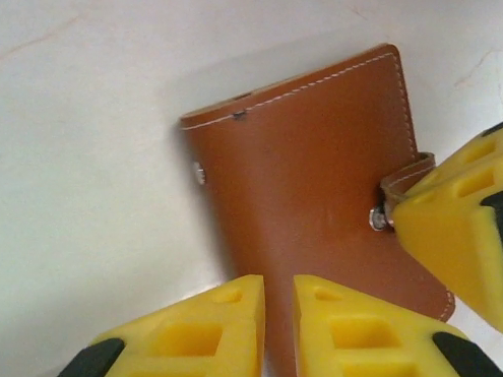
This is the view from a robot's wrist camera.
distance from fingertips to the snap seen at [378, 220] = 5.0 centimeters
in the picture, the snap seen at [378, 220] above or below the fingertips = above
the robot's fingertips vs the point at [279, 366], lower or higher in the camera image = higher
